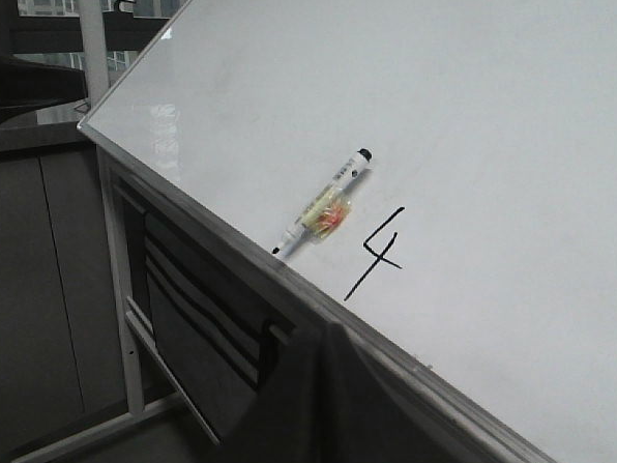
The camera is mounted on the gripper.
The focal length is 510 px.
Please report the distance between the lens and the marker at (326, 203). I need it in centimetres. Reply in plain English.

The depth of the marker at (326, 203) is 46.4 centimeters.

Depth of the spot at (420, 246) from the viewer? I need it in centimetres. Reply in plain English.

The camera sees the spot at (420, 246) at a depth of 41.0 centimeters.

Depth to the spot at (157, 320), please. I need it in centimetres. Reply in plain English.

The image puts the spot at (157, 320) at a depth of 95.2 centimeters.

